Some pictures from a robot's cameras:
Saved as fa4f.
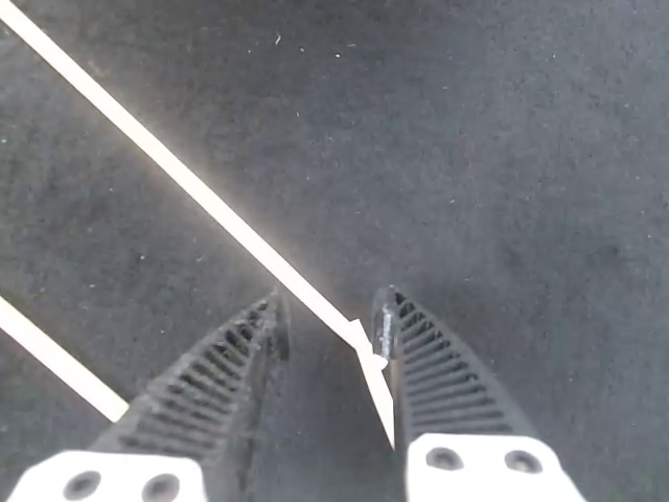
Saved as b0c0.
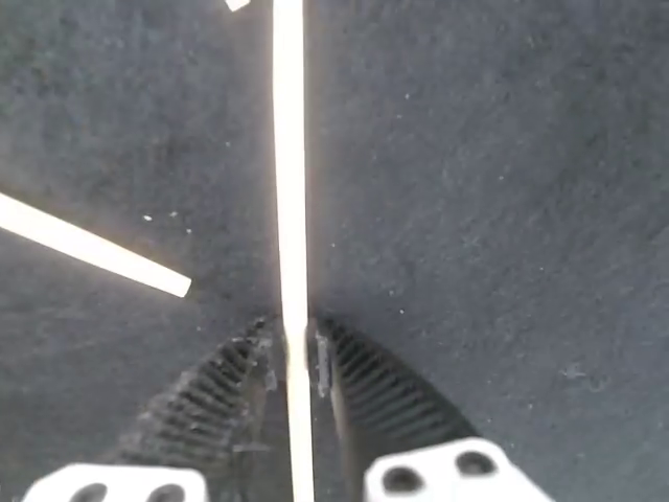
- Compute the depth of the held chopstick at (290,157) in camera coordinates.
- Roughly 114 millimeters.
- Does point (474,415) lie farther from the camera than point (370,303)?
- Yes
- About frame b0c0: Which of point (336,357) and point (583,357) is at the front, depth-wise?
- That would be point (336,357).
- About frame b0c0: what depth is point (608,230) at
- Estimated at 130 millimeters.
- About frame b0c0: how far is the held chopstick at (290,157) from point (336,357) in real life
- Approximately 49 millimeters.
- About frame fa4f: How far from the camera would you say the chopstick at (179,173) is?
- That's 168 millimeters.
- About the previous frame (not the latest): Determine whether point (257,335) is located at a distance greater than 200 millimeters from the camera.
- No
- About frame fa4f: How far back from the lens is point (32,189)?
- It's roughly 159 millimeters from the lens.
